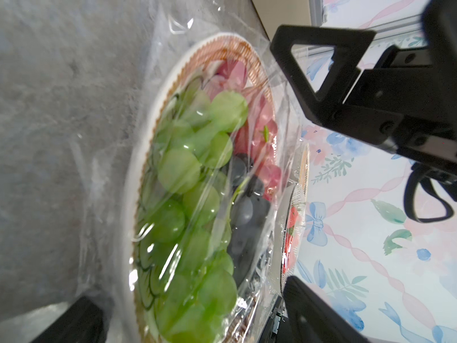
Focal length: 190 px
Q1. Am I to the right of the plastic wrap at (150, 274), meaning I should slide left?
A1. Yes

